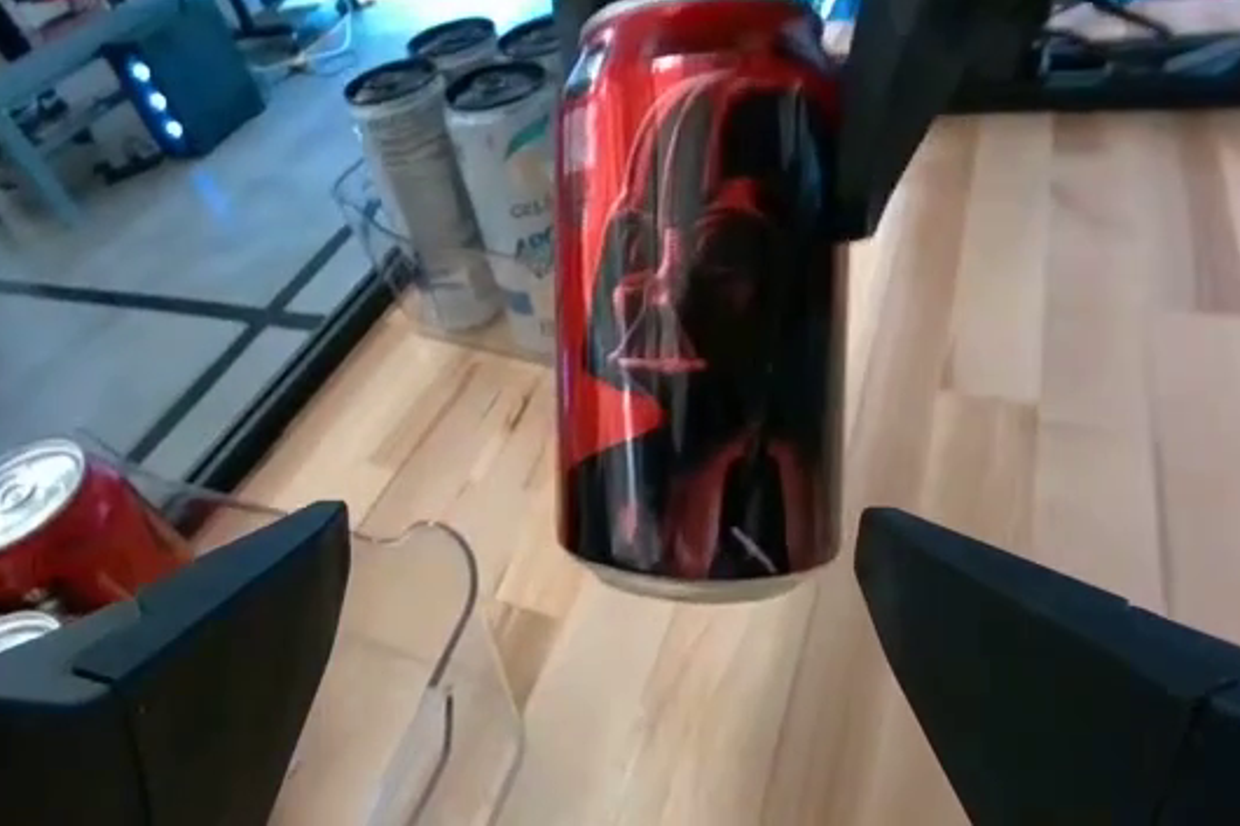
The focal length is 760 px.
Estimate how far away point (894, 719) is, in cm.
27.6
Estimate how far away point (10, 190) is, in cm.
337.2
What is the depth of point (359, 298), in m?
0.534
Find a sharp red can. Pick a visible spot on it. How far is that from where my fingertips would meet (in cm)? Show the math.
Where the fingertips would meet: pixel (608, 544), depth ~ 11.0 cm
Sharp red can: pixel (700, 286), depth ~ 14.6 cm
Forward = object depth - fingertip depth = 14.6 - 11.0 = 3.6 cm
Right of the fingertips ~ 2.1 cm
Down from the fingertips ~ -4.3 cm
Total distance = sqrt(forward**2 + right**2 + down**2) = sqrt(3.6**2 + 2.1**2 + (-4.3)**2) = 6.0 cm
